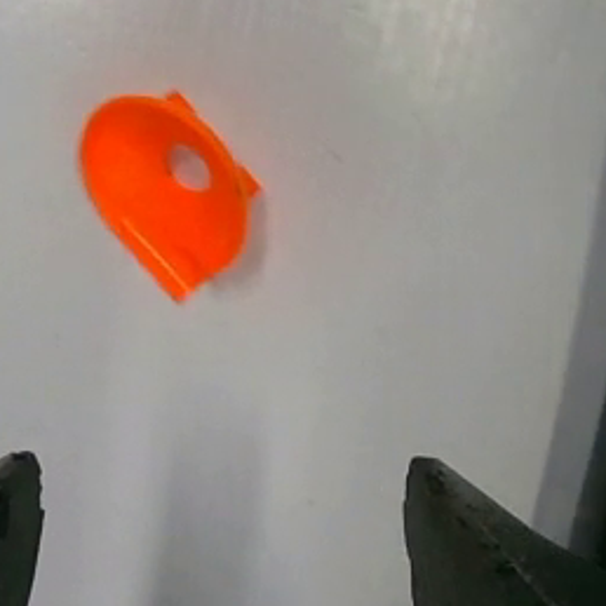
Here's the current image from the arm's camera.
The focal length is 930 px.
Q1. In a per-half count of items, which half's total, right or left, does the orange arch add to?
A1. left

Q2. If the goal is to get the orange arch nearer the photo's vertical midline, should I tap its right or left side?
A2. left

